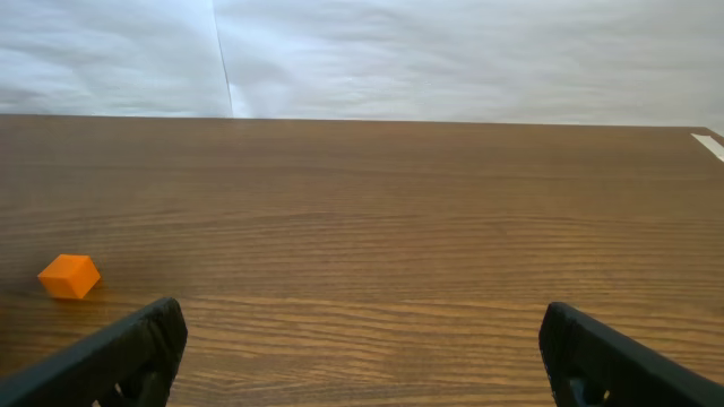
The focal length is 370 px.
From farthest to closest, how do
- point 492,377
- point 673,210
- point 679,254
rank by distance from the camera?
point 673,210 > point 679,254 > point 492,377

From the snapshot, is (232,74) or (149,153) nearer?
(149,153)

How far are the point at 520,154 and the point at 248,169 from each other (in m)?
0.38

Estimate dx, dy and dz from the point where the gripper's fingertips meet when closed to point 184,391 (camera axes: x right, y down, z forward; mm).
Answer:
(-121, 96, 150)

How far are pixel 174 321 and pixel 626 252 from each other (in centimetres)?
41.1

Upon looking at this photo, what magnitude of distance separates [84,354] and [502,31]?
0.59m

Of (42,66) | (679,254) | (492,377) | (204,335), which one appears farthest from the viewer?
(42,66)

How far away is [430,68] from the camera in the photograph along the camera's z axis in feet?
1.84

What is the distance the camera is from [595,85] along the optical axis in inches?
22.33

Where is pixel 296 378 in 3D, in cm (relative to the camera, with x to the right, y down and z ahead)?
(-4.6, 12.0, 25.8)

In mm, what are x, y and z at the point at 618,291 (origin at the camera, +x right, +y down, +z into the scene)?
(226, 74, 324)

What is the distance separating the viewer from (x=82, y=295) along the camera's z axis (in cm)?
31.2

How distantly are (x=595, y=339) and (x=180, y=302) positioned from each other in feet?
1.03

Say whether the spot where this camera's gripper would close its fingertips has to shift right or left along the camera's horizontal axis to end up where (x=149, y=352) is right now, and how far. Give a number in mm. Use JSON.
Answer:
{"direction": "left", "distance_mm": 48}

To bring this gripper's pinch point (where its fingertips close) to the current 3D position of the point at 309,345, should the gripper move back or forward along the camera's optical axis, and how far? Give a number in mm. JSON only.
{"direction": "forward", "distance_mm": 181}

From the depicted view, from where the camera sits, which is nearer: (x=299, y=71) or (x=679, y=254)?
(x=679, y=254)

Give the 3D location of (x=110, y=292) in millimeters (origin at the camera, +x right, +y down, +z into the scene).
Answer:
(-219, 74, 318)

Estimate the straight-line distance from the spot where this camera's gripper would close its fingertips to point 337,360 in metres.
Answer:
0.19

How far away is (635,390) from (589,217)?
1.313ft

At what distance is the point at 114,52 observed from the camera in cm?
56.5

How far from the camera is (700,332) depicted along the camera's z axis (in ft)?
0.95

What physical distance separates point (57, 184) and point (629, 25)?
2.593 ft

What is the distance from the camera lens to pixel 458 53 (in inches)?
21.56

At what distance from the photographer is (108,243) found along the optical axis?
0.37 metres

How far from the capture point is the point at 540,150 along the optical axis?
531 mm

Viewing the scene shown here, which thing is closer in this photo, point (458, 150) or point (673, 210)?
point (673, 210)

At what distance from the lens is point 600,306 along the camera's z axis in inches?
12.16
